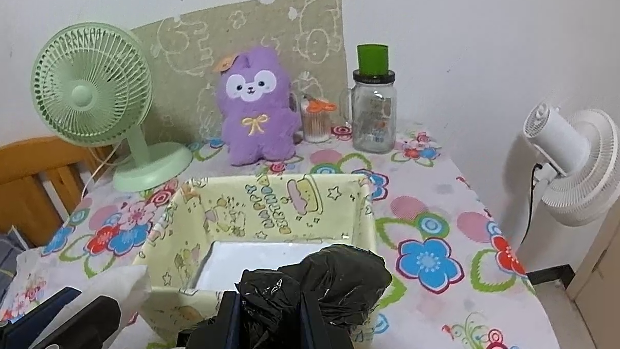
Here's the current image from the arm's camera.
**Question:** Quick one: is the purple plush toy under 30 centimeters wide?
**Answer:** yes

